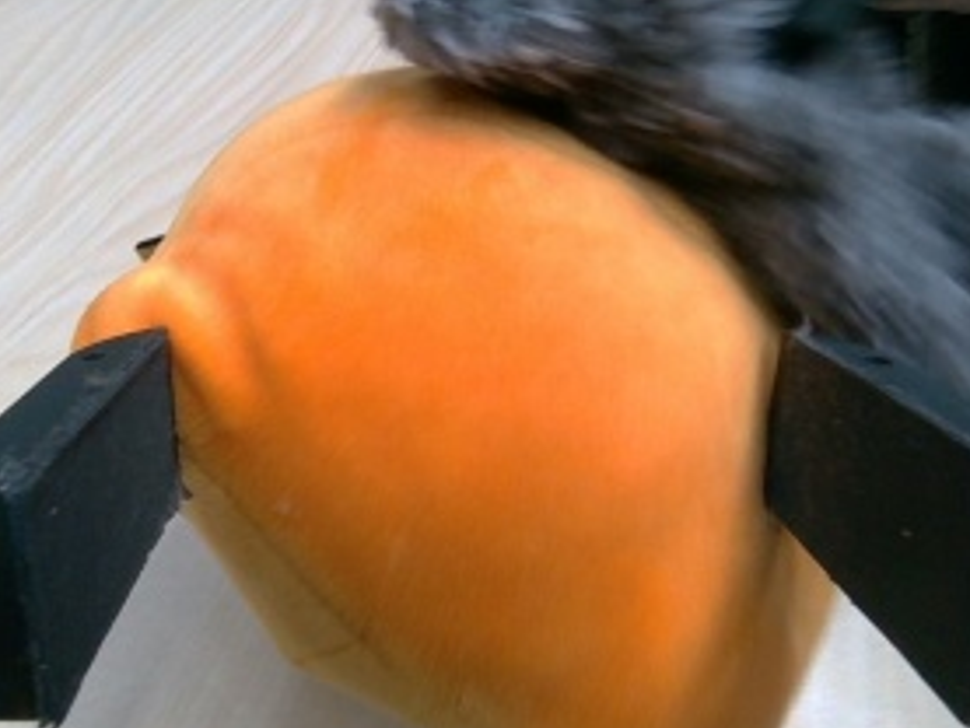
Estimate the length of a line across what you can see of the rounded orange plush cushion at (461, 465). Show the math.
Physical size: about 7.5 cm
Endpoints: (261, 612), (730, 270)
Size in the image = sqrt((730 - 261)^2 + (612 - 270)^2) = 580 px
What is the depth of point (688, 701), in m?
0.086
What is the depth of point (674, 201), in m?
0.096
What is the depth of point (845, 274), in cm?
9.0
